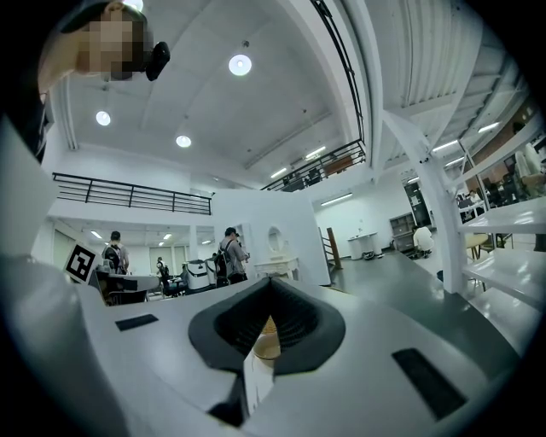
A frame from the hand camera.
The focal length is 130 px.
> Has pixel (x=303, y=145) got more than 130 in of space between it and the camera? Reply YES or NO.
YES
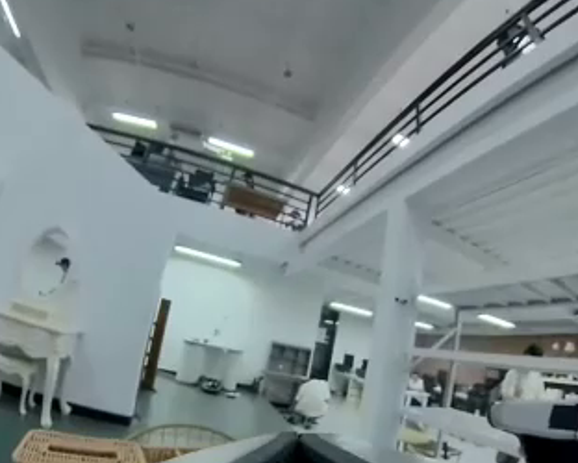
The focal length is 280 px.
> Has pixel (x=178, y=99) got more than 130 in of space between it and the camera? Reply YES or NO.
YES
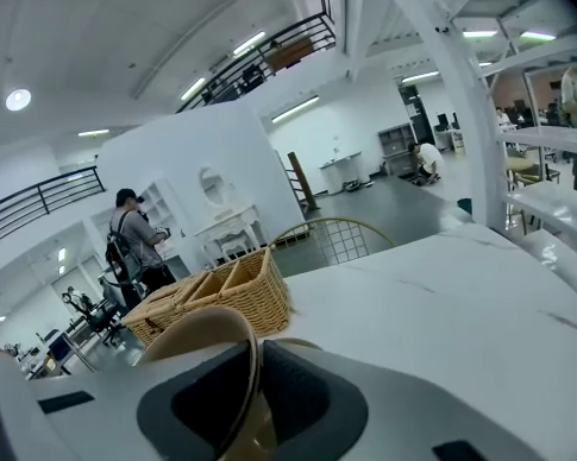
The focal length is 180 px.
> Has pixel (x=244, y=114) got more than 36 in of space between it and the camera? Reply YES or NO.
YES
